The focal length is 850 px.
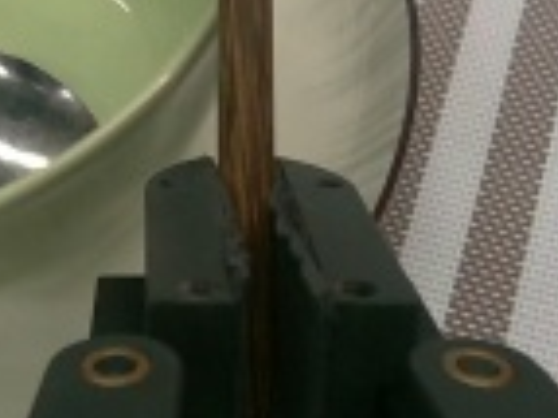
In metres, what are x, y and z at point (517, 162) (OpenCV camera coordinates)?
(0.049, -0.010, 0.184)

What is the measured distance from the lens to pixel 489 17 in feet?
0.660

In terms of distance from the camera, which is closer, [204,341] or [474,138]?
[204,341]

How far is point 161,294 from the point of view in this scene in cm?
7.3

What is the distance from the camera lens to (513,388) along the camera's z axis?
70 mm

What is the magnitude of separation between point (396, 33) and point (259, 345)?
92 millimetres

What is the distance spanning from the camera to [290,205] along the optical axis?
93mm

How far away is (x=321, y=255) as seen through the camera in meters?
0.080

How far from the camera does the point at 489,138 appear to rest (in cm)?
18.7

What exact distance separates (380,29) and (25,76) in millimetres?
69

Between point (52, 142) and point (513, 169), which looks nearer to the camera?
point (52, 142)

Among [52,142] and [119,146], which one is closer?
[119,146]

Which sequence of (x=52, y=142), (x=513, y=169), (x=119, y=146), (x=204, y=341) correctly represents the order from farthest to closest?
(x=513, y=169), (x=52, y=142), (x=119, y=146), (x=204, y=341)

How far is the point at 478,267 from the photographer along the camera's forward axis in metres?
0.174

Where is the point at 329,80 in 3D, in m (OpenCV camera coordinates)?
(0.010, -0.027, 0.176)

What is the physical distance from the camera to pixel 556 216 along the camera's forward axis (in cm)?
17.8

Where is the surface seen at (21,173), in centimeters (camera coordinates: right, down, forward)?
(-4.6, -0.6, 14.6)

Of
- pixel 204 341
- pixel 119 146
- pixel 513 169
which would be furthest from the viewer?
pixel 513 169

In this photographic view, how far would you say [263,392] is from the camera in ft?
0.287

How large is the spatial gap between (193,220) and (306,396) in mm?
21

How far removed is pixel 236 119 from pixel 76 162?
0.023 m
